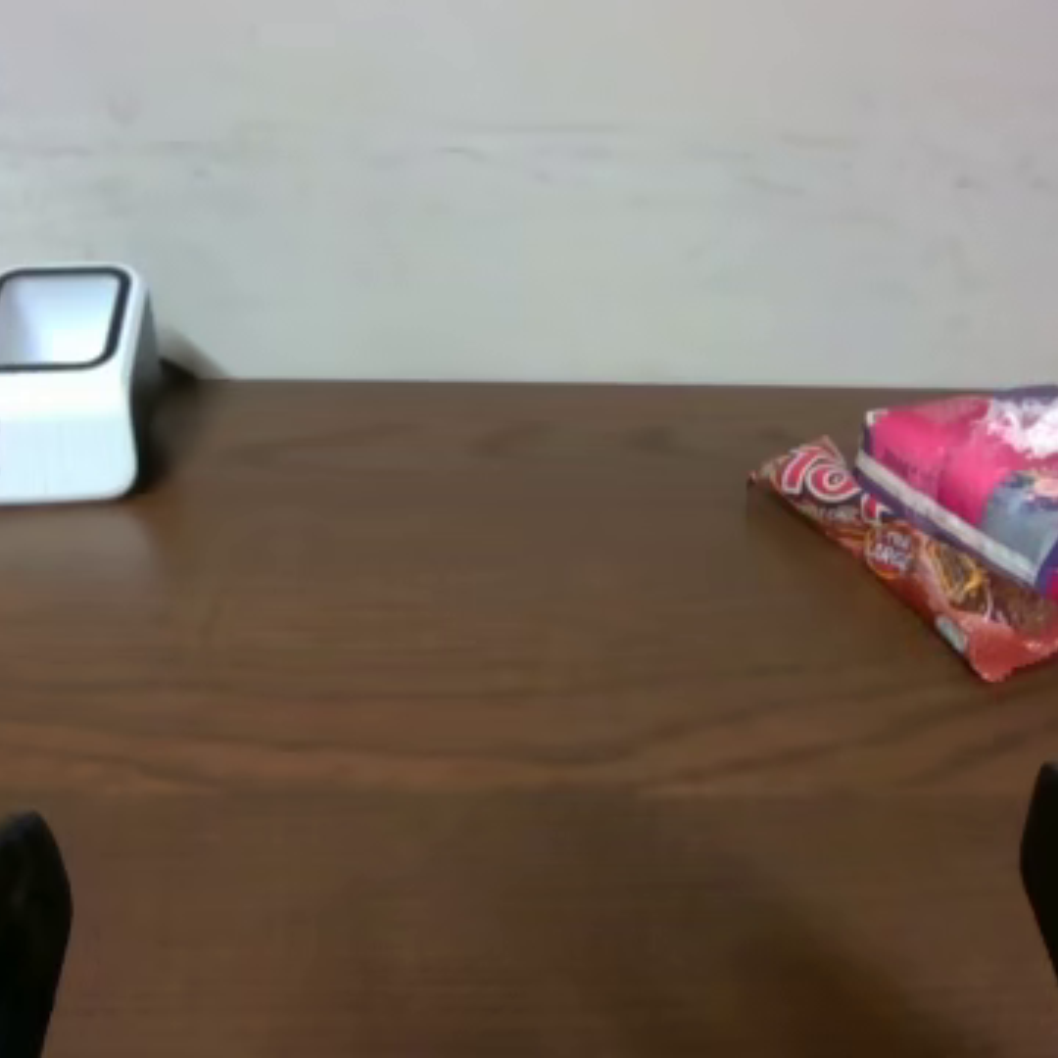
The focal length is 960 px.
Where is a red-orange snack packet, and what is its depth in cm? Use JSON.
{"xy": [1003, 627], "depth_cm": 37.6}
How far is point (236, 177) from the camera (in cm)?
54.7
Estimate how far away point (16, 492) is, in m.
0.47
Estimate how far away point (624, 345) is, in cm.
60.6
